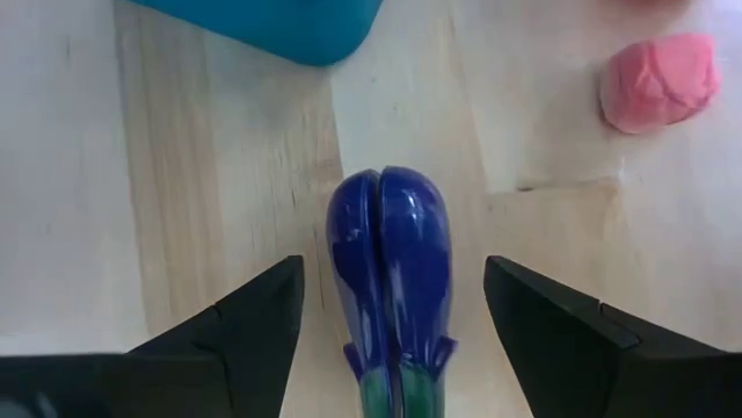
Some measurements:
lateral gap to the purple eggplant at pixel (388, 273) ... 0.5 cm left.
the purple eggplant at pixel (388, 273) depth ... 9.2 cm.
